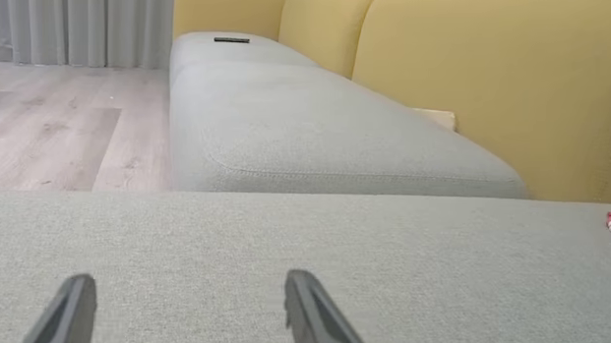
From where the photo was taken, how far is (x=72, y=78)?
119.34 inches

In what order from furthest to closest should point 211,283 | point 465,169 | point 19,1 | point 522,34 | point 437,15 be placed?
point 19,1
point 437,15
point 522,34
point 465,169
point 211,283

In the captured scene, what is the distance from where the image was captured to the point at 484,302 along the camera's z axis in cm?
37.1

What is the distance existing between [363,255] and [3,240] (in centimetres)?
30.0

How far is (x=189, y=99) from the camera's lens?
48.46 inches

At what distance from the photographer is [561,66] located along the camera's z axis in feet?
3.053

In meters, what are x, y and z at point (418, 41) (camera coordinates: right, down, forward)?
(0.282, -0.333, 1.417)

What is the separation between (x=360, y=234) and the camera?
0.452 m

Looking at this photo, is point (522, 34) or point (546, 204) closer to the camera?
point (546, 204)

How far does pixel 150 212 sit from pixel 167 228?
45 mm

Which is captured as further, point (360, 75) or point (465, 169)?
point (360, 75)

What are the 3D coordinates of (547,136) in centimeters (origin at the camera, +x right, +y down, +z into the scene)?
(40.0, -5.4, 93.9)

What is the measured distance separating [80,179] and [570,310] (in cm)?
140.1

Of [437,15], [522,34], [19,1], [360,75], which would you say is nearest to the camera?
[522,34]

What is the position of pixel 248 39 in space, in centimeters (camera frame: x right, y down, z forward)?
(-25.5, -57.2, 219.4)

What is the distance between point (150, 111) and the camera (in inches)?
96.32

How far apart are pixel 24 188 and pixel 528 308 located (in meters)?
1.384

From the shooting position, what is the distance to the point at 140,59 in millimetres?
3723

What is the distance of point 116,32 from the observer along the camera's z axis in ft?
11.838

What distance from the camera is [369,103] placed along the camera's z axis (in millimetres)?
1162

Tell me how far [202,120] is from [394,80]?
2.408 feet

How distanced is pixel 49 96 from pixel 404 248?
2.565 meters

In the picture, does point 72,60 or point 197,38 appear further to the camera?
point 72,60
